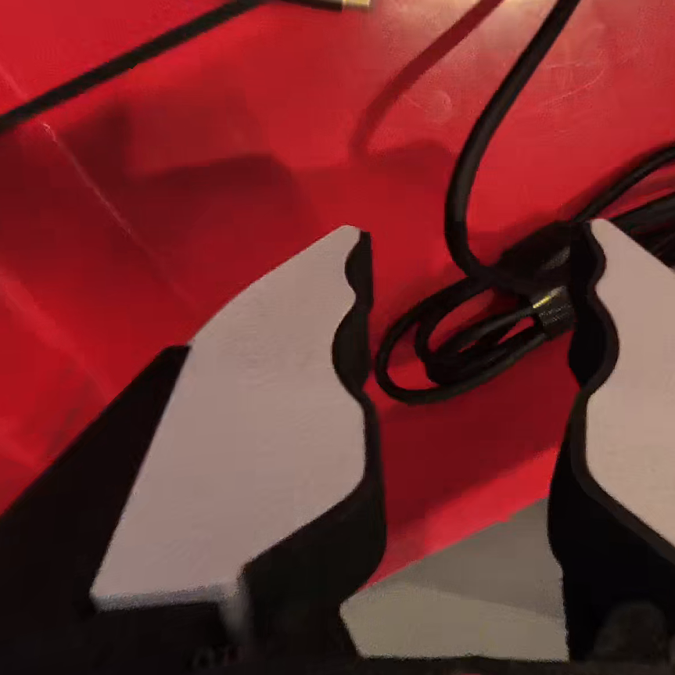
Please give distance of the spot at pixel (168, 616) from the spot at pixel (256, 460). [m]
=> From the spot at pixel (168, 616) to the spot at pixel (256, 460) it is 0.019 meters.
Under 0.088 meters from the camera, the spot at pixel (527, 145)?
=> No
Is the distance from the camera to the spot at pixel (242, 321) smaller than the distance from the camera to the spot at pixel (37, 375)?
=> Yes
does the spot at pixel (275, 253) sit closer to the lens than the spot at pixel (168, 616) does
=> No
